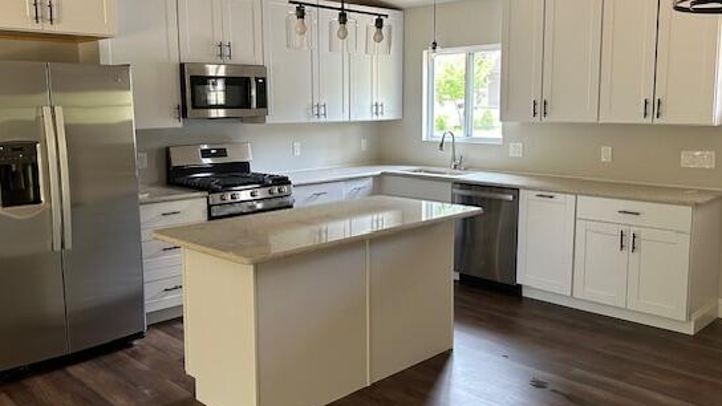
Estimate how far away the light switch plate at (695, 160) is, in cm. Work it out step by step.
Edges: (680, 159), (715, 159)
Actual size ≈ 25.6 cm
Size in pixels = 715 − 680 = 35 px
Focal length ≈ 610 px
Distance from the camera = focal length × actual size ÷ size in pixels = 610 × 25.6 ÷ 35 = 446.2 cm
